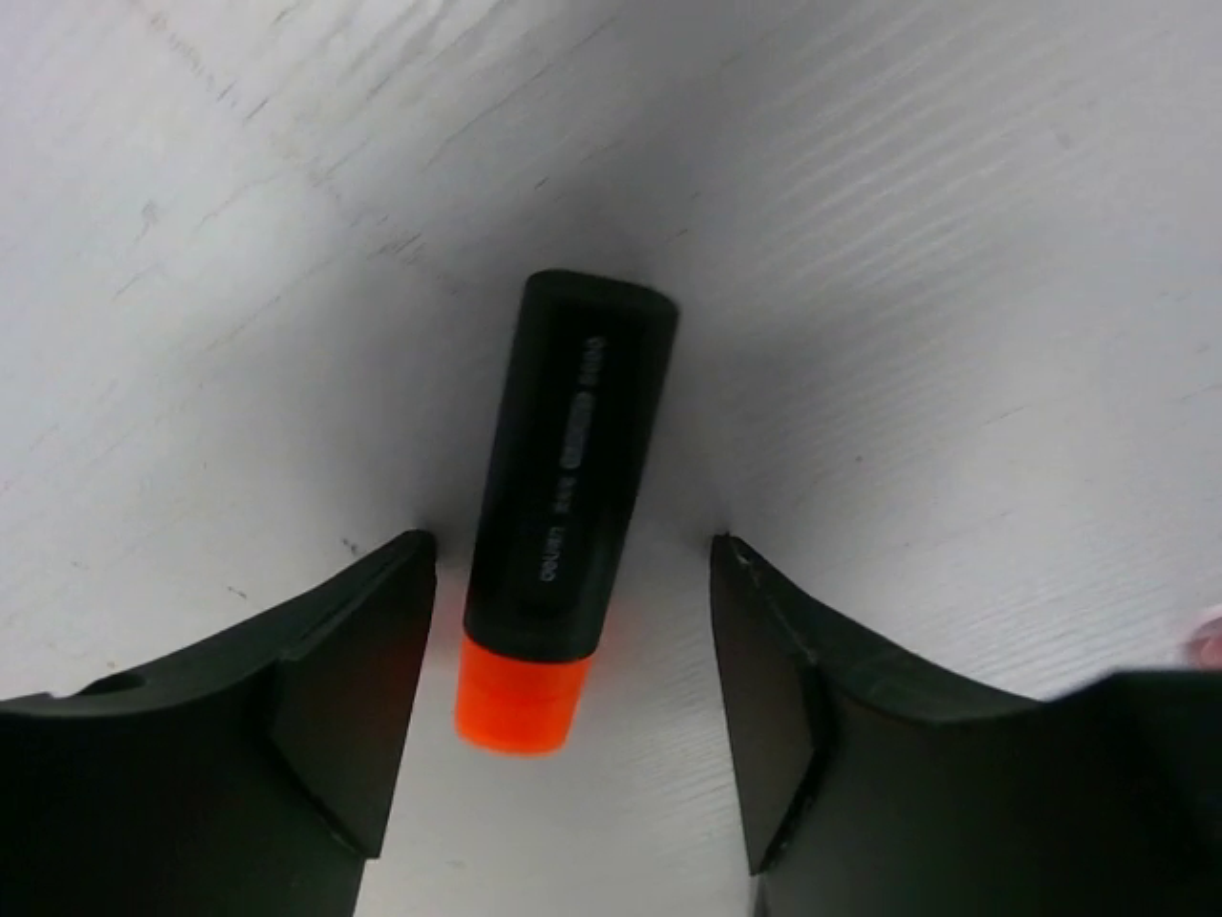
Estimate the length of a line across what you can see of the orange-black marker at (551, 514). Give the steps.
Physical size ≈ 2.6 cm
Endpoints: (484, 501), (624, 530)
Size in the image = √((624 - 484)² + (530 - 501)²) = 143 px
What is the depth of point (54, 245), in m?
0.119
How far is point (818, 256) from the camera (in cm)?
11.7
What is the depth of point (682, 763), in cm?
19.6
